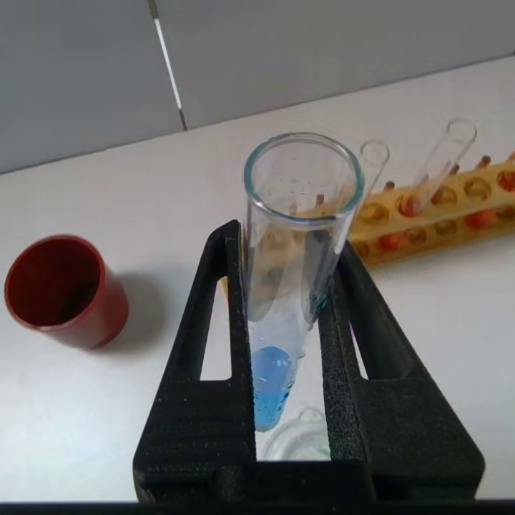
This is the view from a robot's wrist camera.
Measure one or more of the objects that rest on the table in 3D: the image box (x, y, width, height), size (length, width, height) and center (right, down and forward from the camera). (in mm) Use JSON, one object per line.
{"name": "red plastic cup", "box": [4, 235, 125, 113], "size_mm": [86, 81, 93], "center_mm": [-160, 37, 406]}

